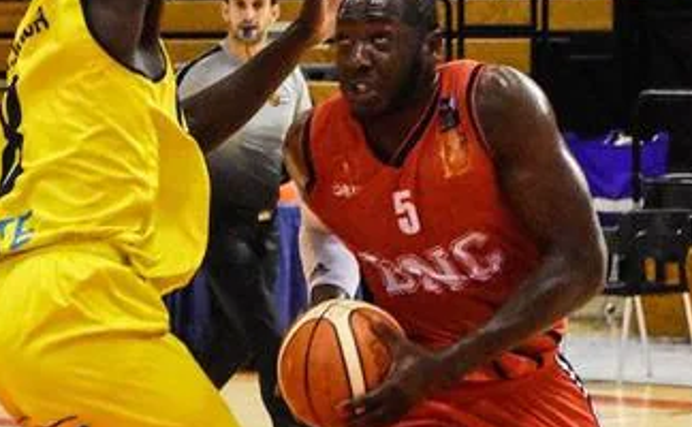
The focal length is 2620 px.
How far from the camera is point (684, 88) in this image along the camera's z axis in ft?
65.4

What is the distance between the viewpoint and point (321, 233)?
23.1 feet

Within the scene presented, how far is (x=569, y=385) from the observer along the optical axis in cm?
555

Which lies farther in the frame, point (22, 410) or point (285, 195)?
point (285, 195)

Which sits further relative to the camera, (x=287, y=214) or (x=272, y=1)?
(x=287, y=214)

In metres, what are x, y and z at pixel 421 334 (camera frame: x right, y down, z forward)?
(0.16, 0.25, 5.49)

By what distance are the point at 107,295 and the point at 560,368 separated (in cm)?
100

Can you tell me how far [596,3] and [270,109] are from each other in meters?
9.87

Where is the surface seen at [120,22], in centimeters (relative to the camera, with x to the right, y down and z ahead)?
(-45, -38, 526)

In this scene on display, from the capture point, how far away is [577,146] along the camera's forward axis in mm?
18155

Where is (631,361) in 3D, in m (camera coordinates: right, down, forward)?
(1.64, 0.85, 15.01)

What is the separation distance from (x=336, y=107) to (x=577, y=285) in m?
0.68

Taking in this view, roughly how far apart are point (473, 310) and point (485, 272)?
9 cm

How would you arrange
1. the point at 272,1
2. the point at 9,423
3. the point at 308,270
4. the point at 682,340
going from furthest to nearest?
the point at 682,340 > the point at 9,423 > the point at 272,1 > the point at 308,270

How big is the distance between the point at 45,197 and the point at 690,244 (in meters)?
10.2

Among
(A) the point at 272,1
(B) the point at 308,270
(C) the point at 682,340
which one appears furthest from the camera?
(C) the point at 682,340

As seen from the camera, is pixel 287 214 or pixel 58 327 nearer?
pixel 58 327

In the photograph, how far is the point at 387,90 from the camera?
5.31 meters

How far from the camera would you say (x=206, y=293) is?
14684 millimetres

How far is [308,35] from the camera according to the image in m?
5.80

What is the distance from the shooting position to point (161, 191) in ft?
18.0

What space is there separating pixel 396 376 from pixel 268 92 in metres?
0.97

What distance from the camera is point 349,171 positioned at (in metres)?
5.47
